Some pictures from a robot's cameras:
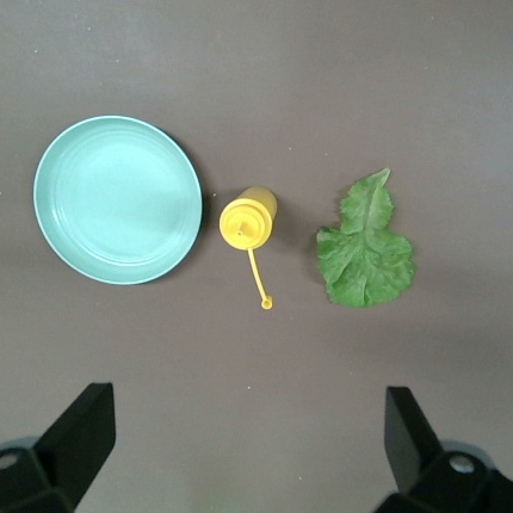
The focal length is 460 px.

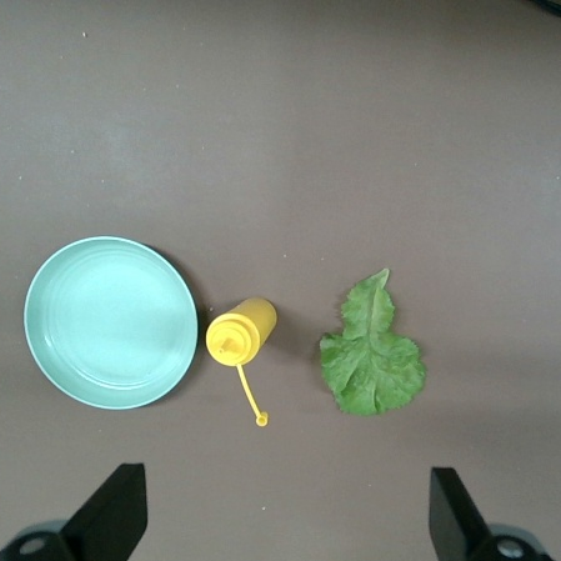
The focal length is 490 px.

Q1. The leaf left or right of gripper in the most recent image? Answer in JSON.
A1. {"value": "right"}

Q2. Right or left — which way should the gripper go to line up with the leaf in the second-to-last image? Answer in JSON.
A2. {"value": "right"}

